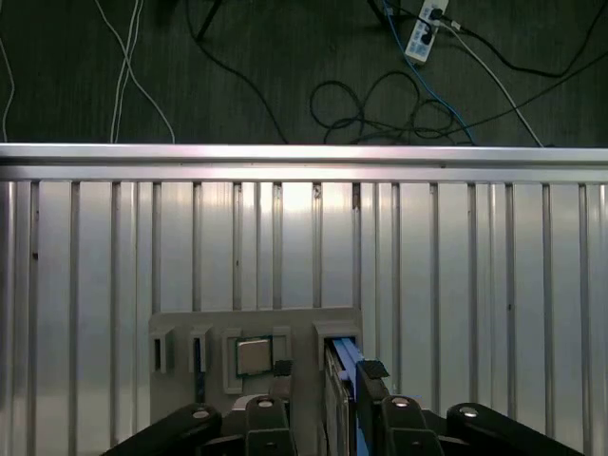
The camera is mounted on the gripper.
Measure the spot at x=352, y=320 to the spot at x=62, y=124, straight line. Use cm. approximately 123.6 centimeters
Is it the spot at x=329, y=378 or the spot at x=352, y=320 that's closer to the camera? the spot at x=329, y=378
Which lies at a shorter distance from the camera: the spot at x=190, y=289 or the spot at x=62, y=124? the spot at x=190, y=289
